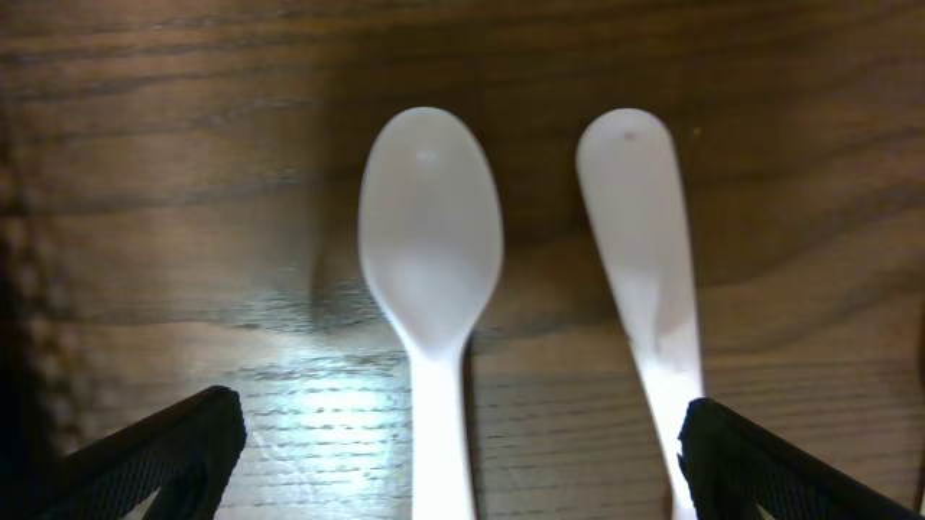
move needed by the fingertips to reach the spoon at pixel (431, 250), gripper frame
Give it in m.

Left 0.01 m, up 0.02 m, forward 0.04 m.

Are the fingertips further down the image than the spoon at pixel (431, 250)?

Yes.

